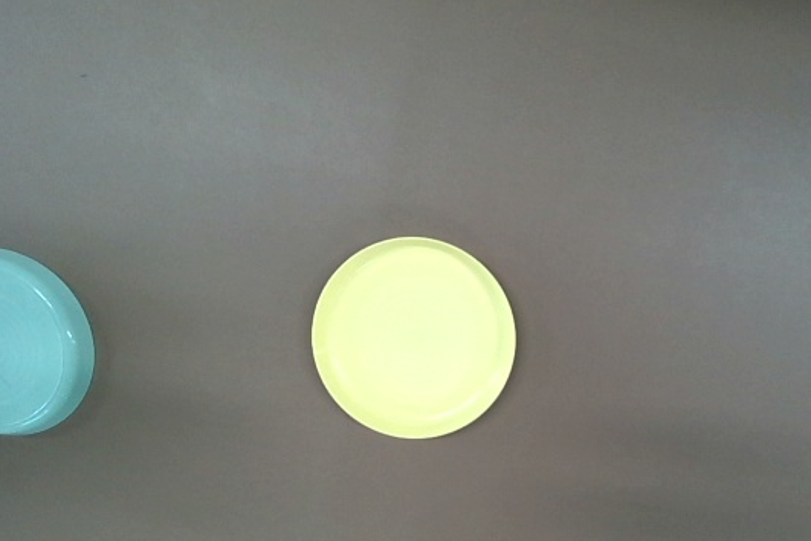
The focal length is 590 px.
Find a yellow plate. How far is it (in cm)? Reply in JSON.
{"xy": [413, 318], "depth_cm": 54.7}
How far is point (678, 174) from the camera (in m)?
0.524
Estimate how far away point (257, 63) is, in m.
0.517
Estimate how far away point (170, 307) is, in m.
0.560
